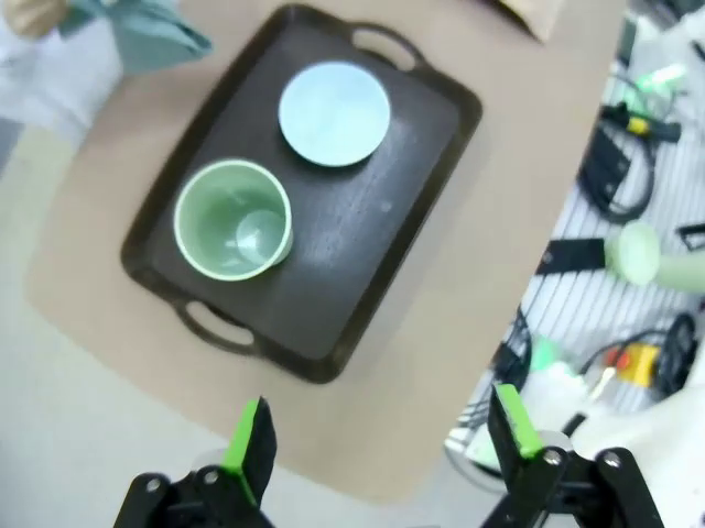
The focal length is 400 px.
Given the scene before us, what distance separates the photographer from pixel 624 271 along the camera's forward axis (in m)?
0.580

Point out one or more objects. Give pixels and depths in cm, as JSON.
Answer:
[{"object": "dark tray", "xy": [364, 265], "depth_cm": 44.5}]

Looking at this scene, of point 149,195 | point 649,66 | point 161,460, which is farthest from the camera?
point 161,460

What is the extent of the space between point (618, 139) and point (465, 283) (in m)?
0.499

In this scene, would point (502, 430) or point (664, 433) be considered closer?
point (502, 430)

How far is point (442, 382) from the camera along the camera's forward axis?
457 mm

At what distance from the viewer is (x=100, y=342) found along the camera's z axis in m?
0.425

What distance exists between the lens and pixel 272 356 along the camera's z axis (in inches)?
16.56

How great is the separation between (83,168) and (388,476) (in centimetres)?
54.8

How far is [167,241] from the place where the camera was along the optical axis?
0.429 meters

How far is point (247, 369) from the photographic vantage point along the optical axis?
0.437 m

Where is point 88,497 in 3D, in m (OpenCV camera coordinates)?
(-1.092, 0.941, 1.209)

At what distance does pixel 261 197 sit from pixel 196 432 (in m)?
1.199

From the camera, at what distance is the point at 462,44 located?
46.2 cm

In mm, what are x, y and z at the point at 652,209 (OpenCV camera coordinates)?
(600, -122, 638)

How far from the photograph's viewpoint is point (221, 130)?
1.424 ft

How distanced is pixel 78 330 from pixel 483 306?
0.505m

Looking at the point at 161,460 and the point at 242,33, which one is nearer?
the point at 242,33
